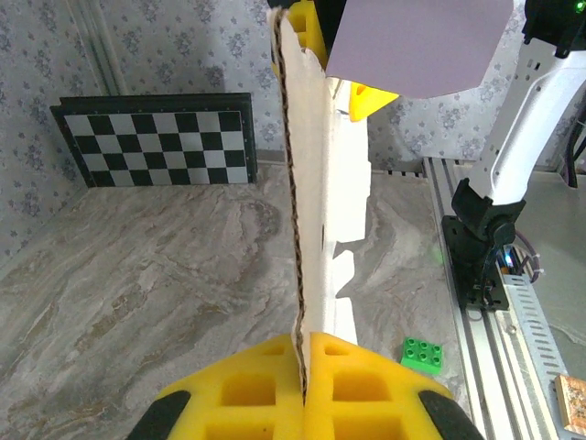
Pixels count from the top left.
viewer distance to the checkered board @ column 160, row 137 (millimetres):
684
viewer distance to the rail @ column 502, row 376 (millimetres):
451
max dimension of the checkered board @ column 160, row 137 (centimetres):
35.6
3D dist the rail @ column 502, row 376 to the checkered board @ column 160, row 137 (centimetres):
67.2
